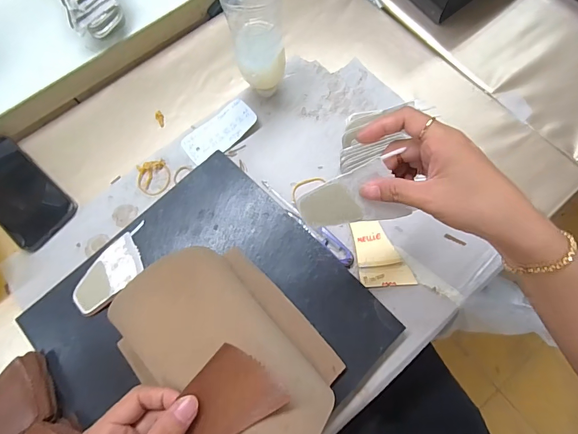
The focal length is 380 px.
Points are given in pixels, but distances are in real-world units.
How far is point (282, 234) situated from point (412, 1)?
41.1 centimetres

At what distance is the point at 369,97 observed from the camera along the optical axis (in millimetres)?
508

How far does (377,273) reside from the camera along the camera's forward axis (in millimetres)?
444

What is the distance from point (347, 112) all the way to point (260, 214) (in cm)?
18.6

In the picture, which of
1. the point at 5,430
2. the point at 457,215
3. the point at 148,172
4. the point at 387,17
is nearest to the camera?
the point at 457,215

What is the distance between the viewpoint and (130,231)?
1.472 ft

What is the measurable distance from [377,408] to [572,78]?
51.4 centimetres

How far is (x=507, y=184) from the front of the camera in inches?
10.25

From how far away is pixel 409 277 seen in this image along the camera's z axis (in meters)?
0.440

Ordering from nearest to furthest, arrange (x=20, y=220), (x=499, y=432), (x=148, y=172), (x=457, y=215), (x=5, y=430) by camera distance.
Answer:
(x=457, y=215) → (x=5, y=430) → (x=148, y=172) → (x=20, y=220) → (x=499, y=432)

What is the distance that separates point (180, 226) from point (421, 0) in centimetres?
47.7

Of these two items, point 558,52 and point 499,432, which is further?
point 499,432

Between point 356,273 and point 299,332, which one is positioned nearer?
point 299,332

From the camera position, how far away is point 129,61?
546mm

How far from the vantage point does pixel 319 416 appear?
28.7 cm

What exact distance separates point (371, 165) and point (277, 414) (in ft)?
0.647

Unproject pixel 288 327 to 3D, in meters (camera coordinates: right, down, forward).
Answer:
(0.000, 0.114, 0.403)

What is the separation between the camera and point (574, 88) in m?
0.505

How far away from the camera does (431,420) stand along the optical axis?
53.2cm

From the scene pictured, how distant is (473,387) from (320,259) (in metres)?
0.914

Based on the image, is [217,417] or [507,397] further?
[507,397]

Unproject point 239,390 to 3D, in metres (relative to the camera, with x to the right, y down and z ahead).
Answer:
(-0.036, 0.125, 0.282)

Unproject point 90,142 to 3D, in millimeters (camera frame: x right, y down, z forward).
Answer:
(-265, -100, 500)
